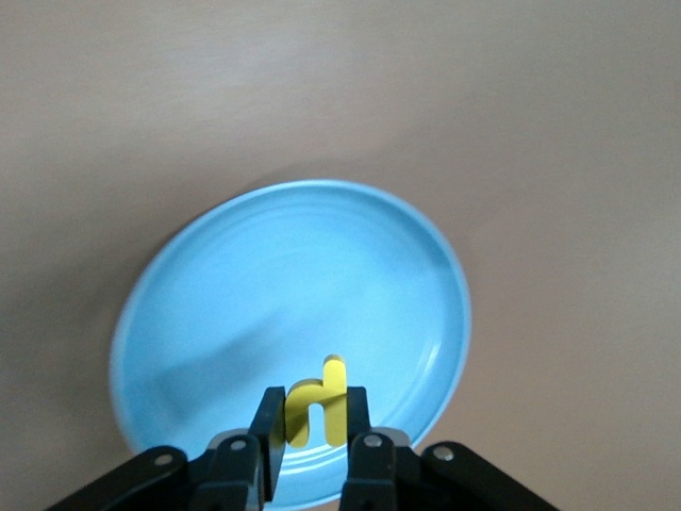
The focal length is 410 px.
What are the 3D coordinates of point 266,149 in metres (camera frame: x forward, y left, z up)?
(0.212, 0.039, 0.056)

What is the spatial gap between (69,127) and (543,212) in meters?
0.280

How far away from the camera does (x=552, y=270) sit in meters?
0.300

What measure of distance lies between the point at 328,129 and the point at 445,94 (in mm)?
74

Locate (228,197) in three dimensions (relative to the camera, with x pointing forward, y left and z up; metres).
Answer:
(0.212, 0.059, 0.031)

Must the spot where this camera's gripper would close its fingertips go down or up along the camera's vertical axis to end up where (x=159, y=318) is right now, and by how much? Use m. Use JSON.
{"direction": "up", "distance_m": 0.029}

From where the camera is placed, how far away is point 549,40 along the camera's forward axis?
0.250 m

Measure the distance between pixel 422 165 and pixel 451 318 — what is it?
96 mm

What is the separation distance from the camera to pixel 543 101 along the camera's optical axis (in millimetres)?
260

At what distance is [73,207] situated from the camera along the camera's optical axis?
0.190m

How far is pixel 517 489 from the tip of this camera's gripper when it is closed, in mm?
86

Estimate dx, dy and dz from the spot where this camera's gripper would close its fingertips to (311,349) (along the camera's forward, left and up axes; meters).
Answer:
(0.082, 0.008, 0.005)

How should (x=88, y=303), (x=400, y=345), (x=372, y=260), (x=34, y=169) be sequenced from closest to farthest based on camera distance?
(x=34, y=169)
(x=88, y=303)
(x=372, y=260)
(x=400, y=345)

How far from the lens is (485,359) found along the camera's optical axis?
301 mm

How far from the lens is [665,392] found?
388 millimetres

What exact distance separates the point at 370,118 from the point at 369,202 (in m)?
0.048

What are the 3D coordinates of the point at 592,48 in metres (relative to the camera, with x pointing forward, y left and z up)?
(0.261, -0.160, 0.134)

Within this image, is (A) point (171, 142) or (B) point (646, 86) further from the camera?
(B) point (646, 86)

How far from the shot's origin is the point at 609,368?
352 mm

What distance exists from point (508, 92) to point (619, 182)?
4.84 inches

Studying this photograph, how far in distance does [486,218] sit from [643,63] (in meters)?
0.154

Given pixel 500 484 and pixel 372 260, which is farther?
pixel 372 260

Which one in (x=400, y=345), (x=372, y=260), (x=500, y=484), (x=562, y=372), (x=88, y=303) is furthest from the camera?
(x=562, y=372)

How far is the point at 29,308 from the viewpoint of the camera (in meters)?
0.194

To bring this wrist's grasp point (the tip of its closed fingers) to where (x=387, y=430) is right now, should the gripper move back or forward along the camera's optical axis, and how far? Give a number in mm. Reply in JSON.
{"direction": "back", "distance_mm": 23}

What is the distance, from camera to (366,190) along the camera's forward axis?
208mm
